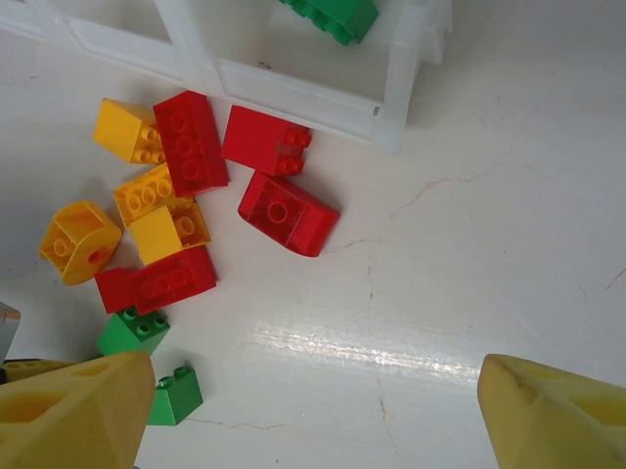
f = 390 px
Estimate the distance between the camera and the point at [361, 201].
Roughly 23 centimetres
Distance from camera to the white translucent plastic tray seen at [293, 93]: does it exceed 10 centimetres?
Yes
